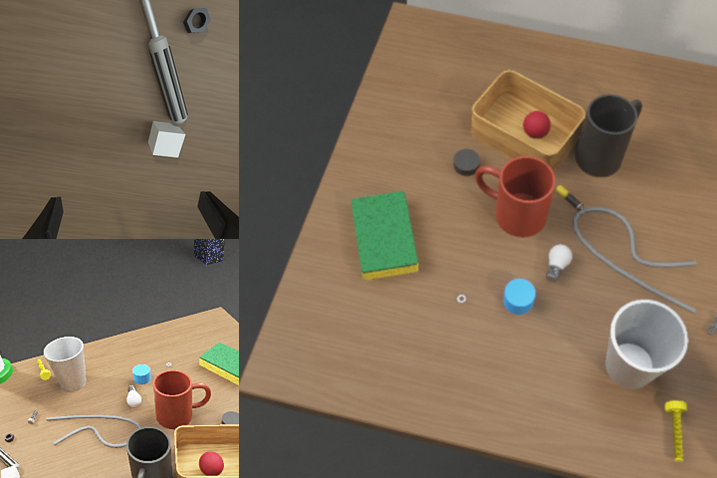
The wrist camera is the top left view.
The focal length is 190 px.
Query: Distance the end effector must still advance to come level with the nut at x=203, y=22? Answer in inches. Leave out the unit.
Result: 4
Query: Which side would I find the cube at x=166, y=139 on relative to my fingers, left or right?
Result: right
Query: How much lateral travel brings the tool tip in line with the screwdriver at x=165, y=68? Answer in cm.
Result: right 3
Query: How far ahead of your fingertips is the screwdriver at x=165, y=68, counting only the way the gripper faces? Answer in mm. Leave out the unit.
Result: 81
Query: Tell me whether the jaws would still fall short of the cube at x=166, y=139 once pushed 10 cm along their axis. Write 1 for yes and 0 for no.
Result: 0
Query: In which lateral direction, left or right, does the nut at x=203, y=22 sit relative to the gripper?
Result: right
